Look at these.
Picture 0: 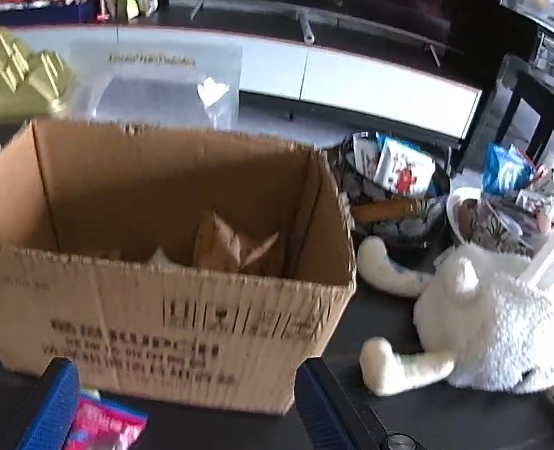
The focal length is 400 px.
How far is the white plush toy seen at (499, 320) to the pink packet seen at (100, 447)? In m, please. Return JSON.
{"answer_m": 0.324}
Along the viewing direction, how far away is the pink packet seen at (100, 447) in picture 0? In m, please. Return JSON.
{"answer_m": 0.218}
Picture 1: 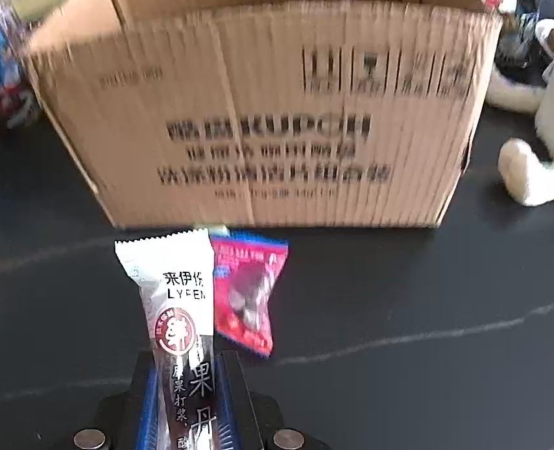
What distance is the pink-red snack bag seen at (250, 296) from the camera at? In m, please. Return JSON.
{"answer_m": 0.224}
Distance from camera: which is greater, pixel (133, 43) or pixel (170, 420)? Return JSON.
{"answer": "pixel (133, 43)"}
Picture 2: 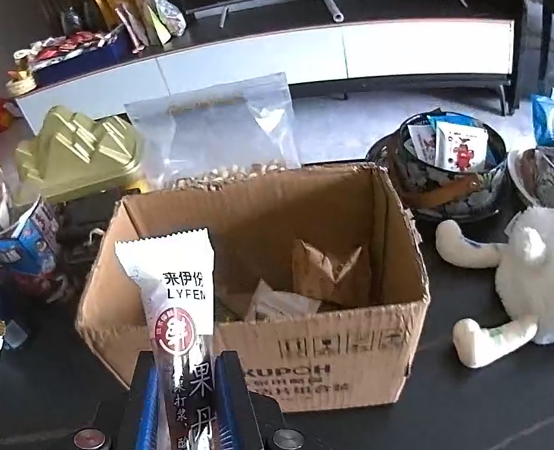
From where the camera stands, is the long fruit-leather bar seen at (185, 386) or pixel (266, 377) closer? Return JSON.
{"answer": "long fruit-leather bar seen at (185, 386)"}
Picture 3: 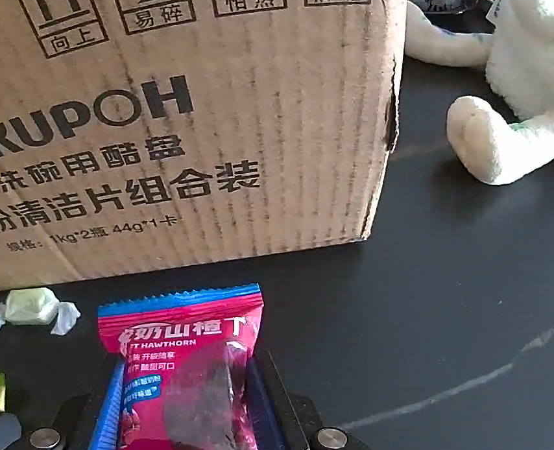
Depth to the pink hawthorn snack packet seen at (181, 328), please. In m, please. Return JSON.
{"answer_m": 0.119}
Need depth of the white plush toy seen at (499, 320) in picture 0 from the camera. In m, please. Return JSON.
{"answer_m": 0.296}
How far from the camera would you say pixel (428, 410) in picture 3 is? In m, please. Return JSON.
{"answer_m": 0.136}
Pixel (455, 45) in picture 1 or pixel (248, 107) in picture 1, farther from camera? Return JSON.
{"answer": "pixel (248, 107) in picture 1"}
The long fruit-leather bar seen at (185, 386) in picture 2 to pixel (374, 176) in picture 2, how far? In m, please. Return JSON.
{"answer_m": 0.267}
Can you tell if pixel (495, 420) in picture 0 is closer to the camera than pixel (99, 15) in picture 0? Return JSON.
{"answer": true}
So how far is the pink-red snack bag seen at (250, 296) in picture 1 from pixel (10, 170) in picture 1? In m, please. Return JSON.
{"answer_m": 0.289}
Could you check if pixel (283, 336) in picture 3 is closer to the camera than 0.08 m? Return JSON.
{"answer": false}
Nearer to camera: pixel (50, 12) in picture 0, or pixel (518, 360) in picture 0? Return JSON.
{"answer": "pixel (518, 360) in picture 0"}
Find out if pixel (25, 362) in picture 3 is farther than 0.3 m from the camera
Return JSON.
{"answer": false}
